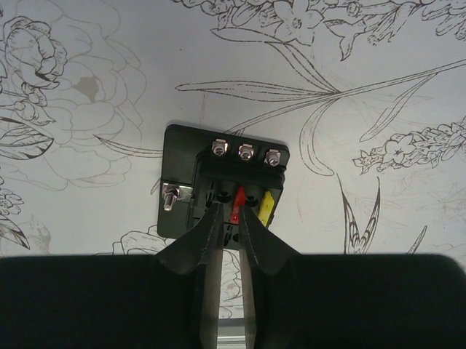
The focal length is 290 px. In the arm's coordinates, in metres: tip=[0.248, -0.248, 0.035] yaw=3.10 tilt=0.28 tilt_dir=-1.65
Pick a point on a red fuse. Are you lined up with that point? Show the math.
Red fuse: at (240, 199)
Going straight down, the gripper lands at: (221, 198)
Error right in the picture ≈ 0.011 m
Error up in the picture ≈ 0.001 m
Picture right, in the arm's axes = (cos(yaw), sin(yaw)) = (cos(3.10), sin(3.10)) = (-0.999, 0.042)
Picture up, in the arm's axes = (-sin(yaw), cos(yaw)) = (-0.042, -0.999)
Move = error right × picture right + error up × picture up = 0.011 × (-0.999, 0.042) + 0.001 × (-0.042, -0.999) = (-0.011, -0.001) m
Target = tip + move = (0.248, -0.248) + (-0.011, -0.001) = (0.237, -0.249) m
Length of the move = √((-0.011)² + (-0.001)²) = 0.011 m
Lined up (within 0.02 m)? 0.011 < 0.02, so yes
